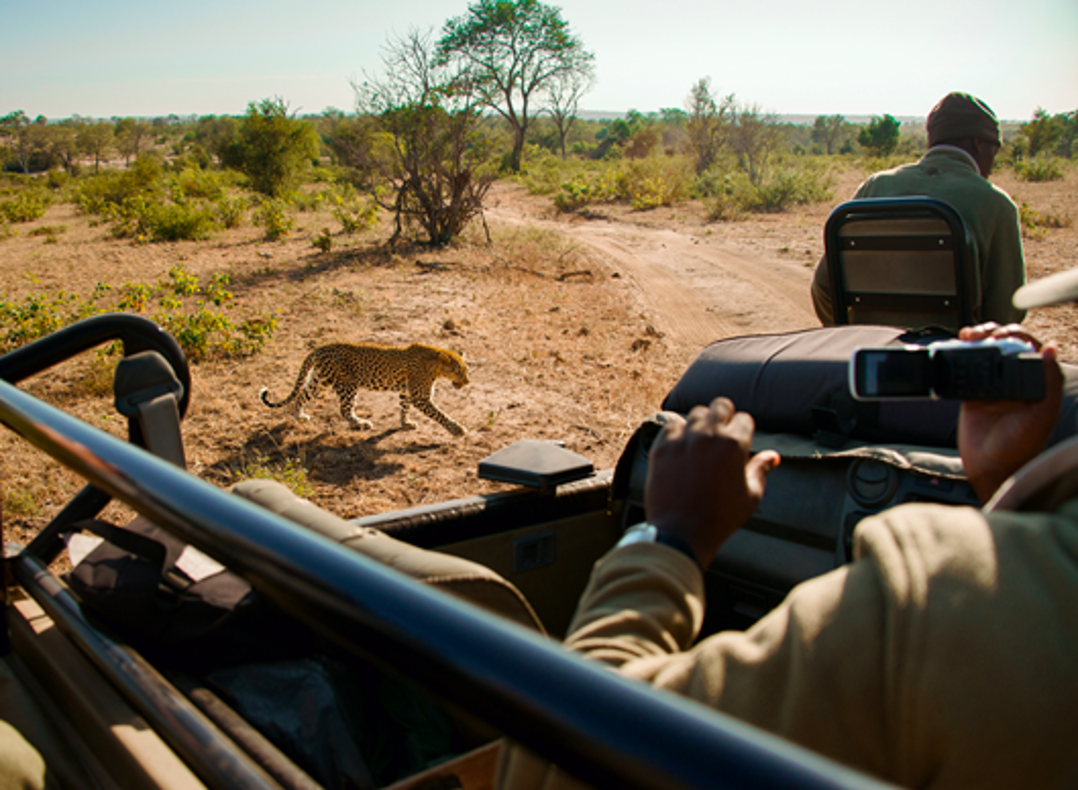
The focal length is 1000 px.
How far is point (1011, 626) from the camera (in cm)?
95.1
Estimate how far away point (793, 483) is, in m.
1.811
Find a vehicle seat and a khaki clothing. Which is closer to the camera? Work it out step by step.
Vehicle seat: pixel (400, 554), depth ~ 136.9 cm
Khaki clothing: pixel (977, 216), depth ~ 277.3 cm
Compare the depths: 136.9 < 277.3
Closer to the camera: vehicle seat
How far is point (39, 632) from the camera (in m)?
1.568
